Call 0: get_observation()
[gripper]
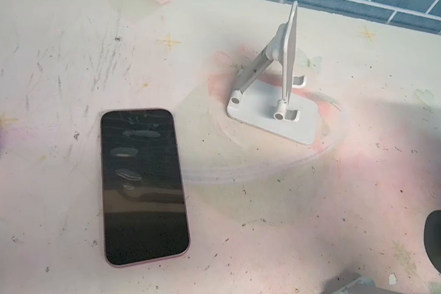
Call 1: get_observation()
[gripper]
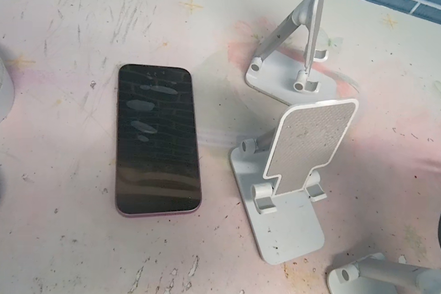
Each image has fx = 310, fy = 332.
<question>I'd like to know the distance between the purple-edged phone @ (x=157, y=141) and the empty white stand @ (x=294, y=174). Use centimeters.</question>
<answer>Around 12.9 centimetres, point to point.</answer>
